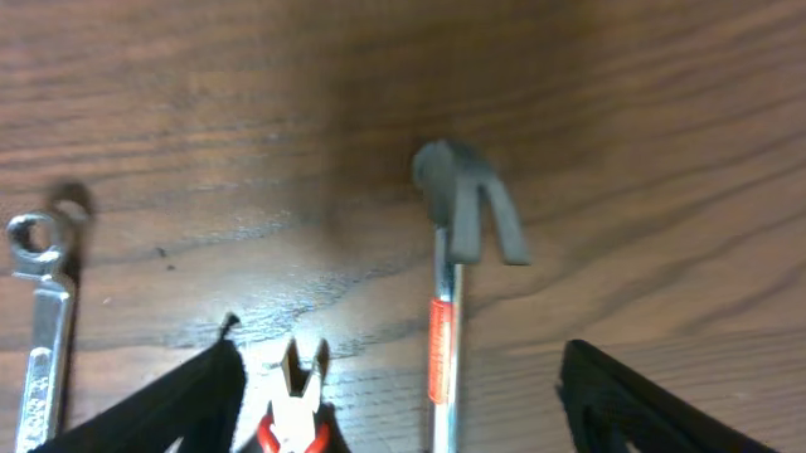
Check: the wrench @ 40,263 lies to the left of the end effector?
yes
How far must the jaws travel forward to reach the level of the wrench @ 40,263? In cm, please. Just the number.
4.5
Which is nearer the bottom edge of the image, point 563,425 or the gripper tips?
point 563,425
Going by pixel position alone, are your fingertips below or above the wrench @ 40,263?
below
